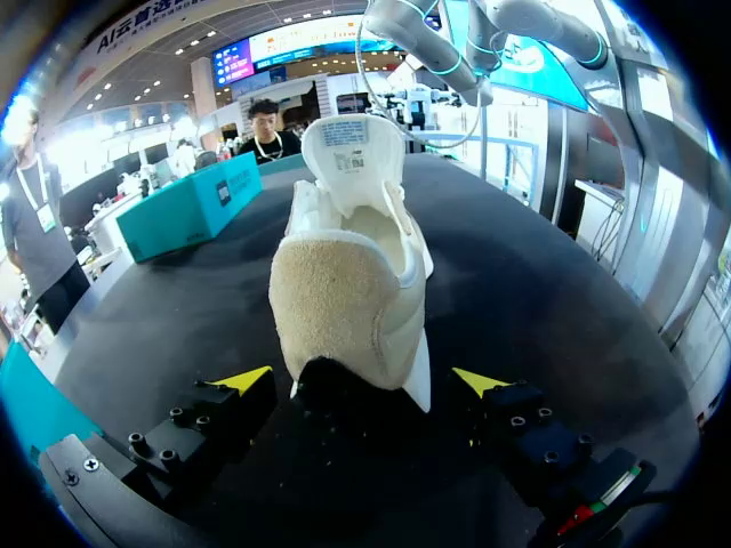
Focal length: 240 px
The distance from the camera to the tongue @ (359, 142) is 0.5 ft.
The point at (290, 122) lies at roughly 15.9 ft from the camera.
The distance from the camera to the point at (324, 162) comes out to 0.5 ft.
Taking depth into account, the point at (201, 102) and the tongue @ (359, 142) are 22.9 ft apart.
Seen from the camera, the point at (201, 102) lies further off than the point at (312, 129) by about 11.9 ft.
